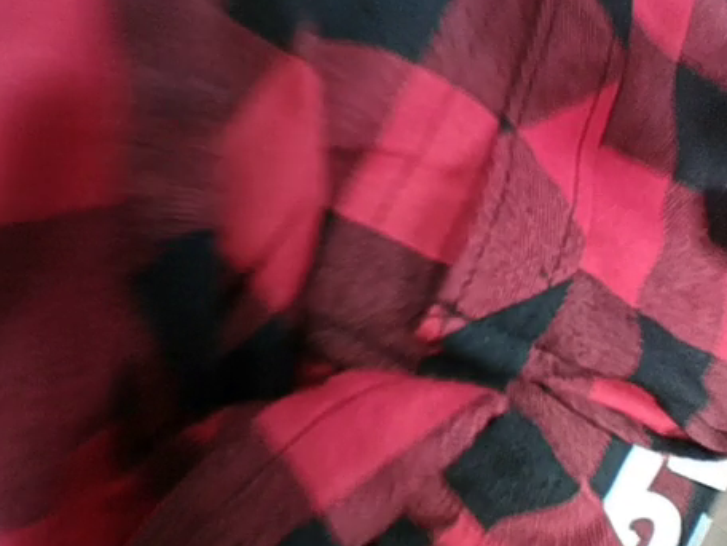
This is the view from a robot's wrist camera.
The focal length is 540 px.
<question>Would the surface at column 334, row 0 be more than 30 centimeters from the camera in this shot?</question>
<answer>nope</answer>
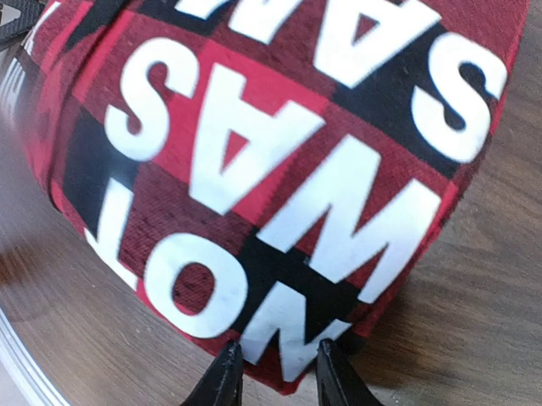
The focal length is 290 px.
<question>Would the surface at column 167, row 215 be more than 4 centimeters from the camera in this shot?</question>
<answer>yep</answer>
